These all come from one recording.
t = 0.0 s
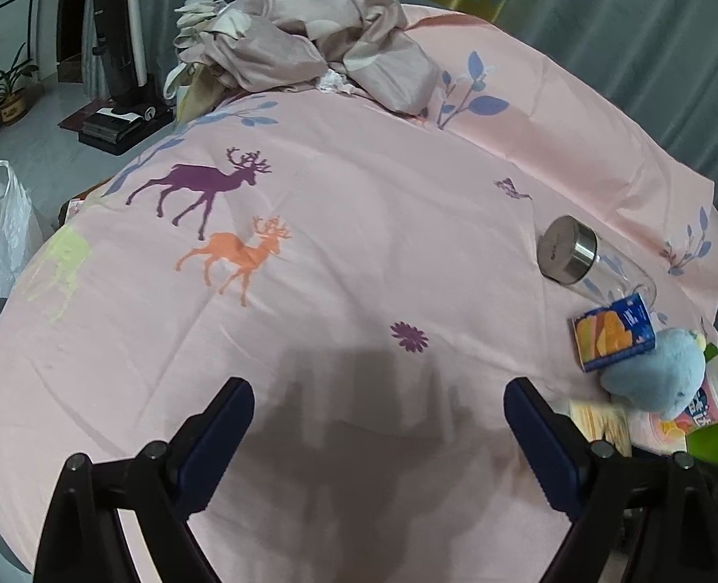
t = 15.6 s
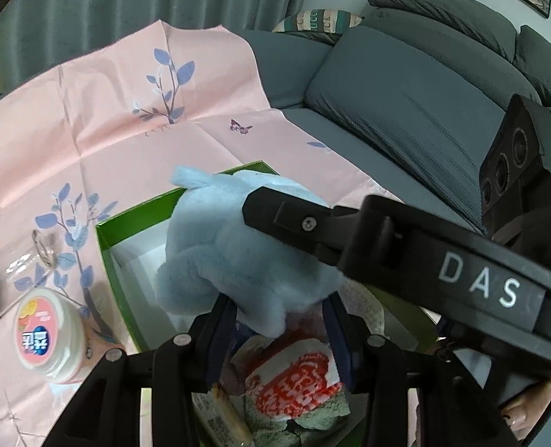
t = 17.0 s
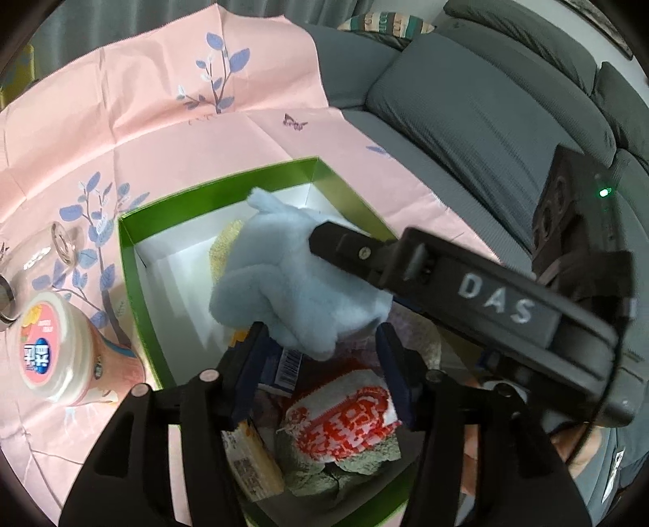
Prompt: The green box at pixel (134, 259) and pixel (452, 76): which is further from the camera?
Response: I'd go with pixel (452, 76).

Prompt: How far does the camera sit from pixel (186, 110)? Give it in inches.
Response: 13.3 inches, roughly.

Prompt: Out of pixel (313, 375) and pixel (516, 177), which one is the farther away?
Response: That would be pixel (516, 177).

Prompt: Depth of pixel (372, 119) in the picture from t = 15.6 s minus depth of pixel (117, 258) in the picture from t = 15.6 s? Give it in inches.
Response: That's about 14.6 inches.

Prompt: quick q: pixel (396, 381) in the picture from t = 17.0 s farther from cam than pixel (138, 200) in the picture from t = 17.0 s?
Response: No

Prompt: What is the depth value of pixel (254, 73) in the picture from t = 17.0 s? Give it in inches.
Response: I'd say 14.4 inches.

